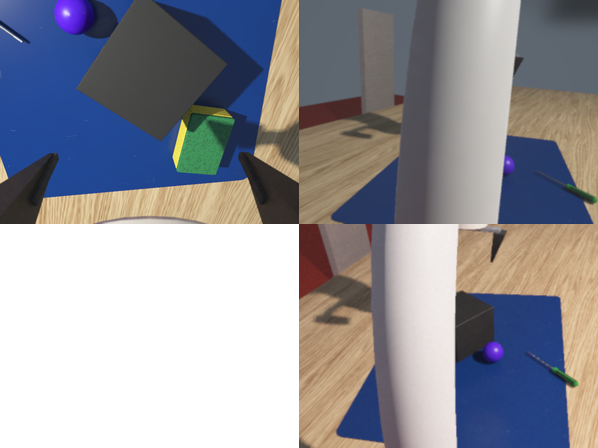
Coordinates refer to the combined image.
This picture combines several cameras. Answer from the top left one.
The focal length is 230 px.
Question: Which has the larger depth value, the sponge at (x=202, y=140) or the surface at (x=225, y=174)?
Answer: the surface at (x=225, y=174)

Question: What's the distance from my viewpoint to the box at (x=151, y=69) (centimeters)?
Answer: 20.7 centimeters

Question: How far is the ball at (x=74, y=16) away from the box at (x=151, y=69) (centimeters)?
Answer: 9.5 centimeters

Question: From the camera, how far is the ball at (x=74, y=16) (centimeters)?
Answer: 22.7 centimeters

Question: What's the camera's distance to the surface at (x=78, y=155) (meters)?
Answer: 0.338 meters

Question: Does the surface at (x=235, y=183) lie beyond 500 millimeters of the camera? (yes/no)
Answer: no

